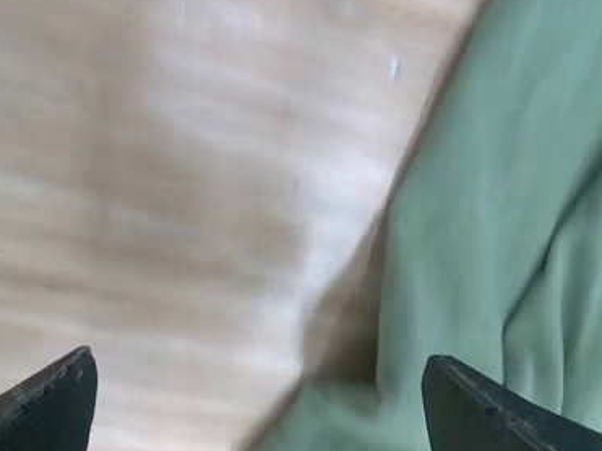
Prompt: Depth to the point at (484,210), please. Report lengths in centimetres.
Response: Somewhere near 20.2 centimetres.

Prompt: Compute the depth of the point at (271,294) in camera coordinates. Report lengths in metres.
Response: Roughly 0.187 metres.

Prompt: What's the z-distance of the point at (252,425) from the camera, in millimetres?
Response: 196 millimetres, roughly.

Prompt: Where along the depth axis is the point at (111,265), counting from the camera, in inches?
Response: The depth is 6.7 inches.

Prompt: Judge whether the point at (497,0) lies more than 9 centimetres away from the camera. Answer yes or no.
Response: Yes.

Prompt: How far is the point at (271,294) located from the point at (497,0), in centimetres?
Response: Around 10.4 centimetres.

